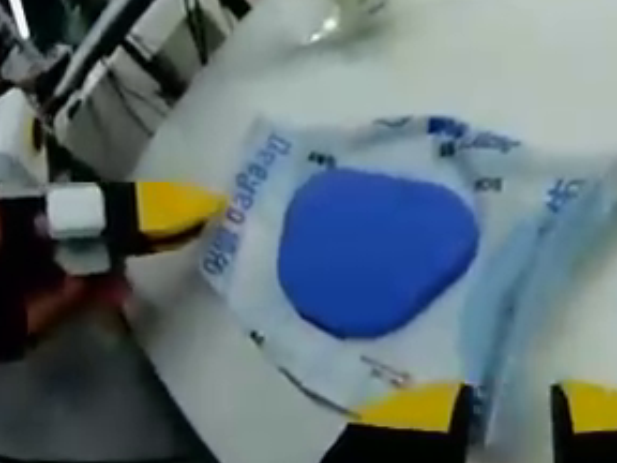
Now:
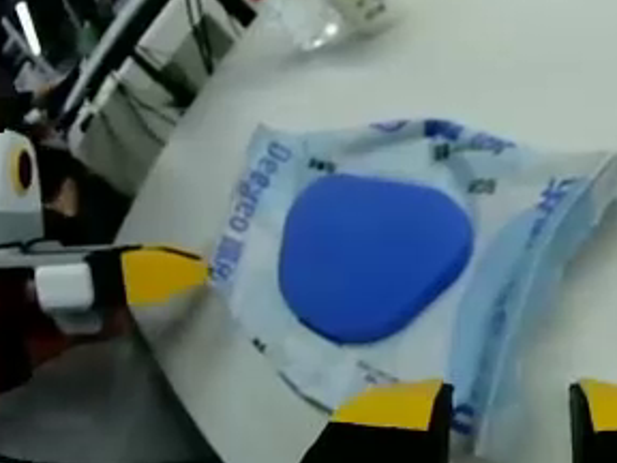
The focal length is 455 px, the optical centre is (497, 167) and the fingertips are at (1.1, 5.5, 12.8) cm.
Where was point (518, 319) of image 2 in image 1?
[525, 317]
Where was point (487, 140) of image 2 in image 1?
[492, 139]
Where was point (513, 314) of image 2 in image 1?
[520, 311]
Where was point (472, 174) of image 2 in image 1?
[478, 172]
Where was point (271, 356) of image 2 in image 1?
[268, 349]
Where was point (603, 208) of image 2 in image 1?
[609, 209]
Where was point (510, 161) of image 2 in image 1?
[517, 160]
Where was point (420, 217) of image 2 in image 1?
[425, 213]
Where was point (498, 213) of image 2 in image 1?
[504, 211]
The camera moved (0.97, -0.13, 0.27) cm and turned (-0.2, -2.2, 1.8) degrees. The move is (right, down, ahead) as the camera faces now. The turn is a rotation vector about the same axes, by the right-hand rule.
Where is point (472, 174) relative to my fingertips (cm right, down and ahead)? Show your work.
Same point in image 1: (478, 172)
Lens distortion: small
Corrected for the turn = (478, 172) rotated by (0.2, 2.2, -1.8) degrees = (496, 171)
Disparity in x = 496 − 472 = 24 px
Pixels from centre = 496 − 497 = -1 px
Depth = (focal length × move right − pixels from centre × move ahead) ÷ disparity = (455 × 0.97 − (-1) × 0.27) ÷ 24 = (441.35 − (-0.27)) ÷ 24 = 441.62 ÷ 24 = 18.4 cm
Right of the camera = (x − centre x) × depth ÷ focal length = (472 − 497) × 18.4 ÷ 455 = -1.0 cm
Down from the camera = (y − centre y) × depth ÷ focal length = (174 − 167) × 18.4 ÷ 455 = 0.3 cm
From the fingertips = (right, down, depth) − fingertips = (-1.0, 0.3, 18.4) − (1.1, 5.5, 12.8) = (-2.1, -5.2, 5.6) cm
Would closing now pinch that exact spot? no
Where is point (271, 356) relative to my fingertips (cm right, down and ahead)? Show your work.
Same point in image 1: (268, 349)
Lens distortion: too large to triangulate
Depth by eye ≈ 17.6 cm
Right of the camera ≈ -10.3 cm
Down from the camera ≈ 8.7 cm
From the fingertips = (right, down, depth) − fingertips = (-10.3, 8.7, 17.6) − (1.1, 5.5, 12.8) = (-11.4, 3.2, 4.8) cm
Would closing now pinch that exact spot? no
